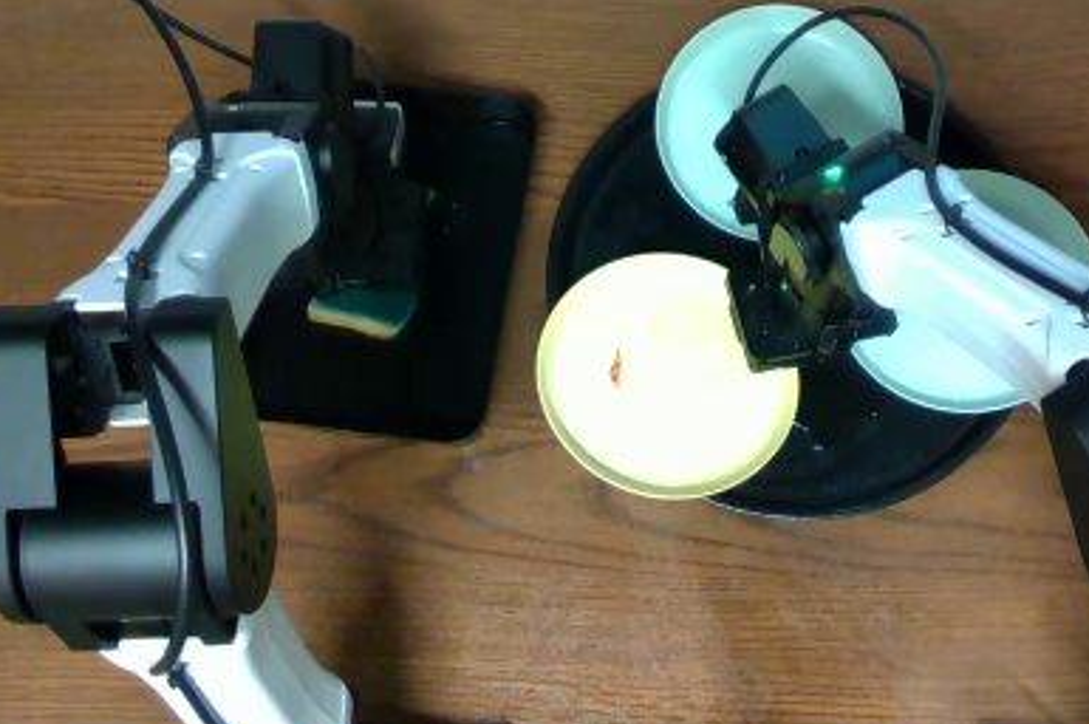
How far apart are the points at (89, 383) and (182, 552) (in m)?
0.084
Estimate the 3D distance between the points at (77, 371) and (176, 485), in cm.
7.2
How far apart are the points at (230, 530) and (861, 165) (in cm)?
35.8
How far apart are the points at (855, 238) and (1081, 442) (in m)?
0.188
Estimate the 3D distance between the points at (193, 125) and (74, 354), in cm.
19.6
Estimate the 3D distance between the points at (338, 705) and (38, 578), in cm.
24.2
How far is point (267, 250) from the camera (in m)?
0.612
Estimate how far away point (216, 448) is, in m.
0.477
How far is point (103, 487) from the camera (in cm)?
49.0
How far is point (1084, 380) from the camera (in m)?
0.489
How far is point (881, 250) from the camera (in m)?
0.623
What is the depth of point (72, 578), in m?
0.480
